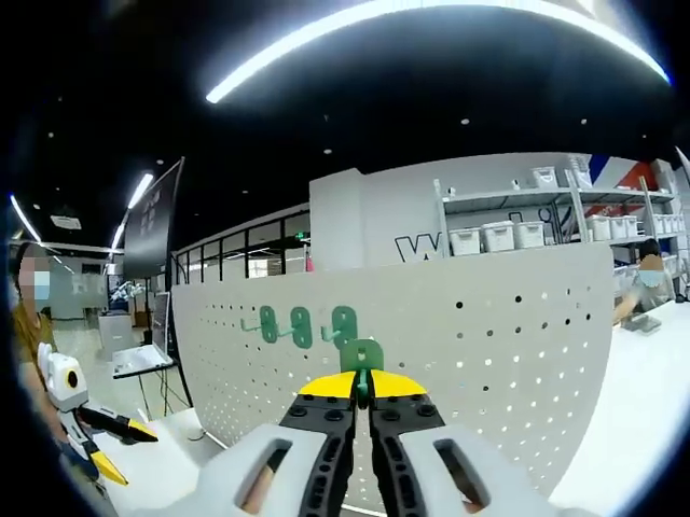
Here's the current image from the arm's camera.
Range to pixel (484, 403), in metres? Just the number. 0.153
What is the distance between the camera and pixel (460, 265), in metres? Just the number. 0.172
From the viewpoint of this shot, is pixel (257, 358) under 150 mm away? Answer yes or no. no
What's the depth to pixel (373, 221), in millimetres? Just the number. 2855
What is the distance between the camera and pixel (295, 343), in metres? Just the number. 0.232
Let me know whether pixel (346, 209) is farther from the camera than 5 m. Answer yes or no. no
